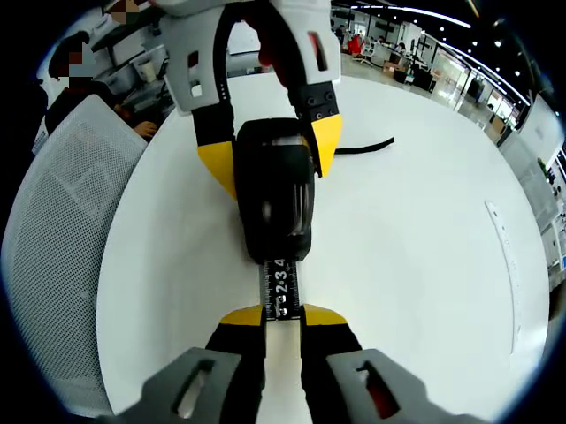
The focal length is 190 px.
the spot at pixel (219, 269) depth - 144 mm
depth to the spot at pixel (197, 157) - 212 mm
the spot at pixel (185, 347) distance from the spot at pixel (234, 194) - 131 mm
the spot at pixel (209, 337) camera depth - 115 mm
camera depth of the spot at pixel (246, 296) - 134 mm
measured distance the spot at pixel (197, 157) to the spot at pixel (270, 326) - 208 mm
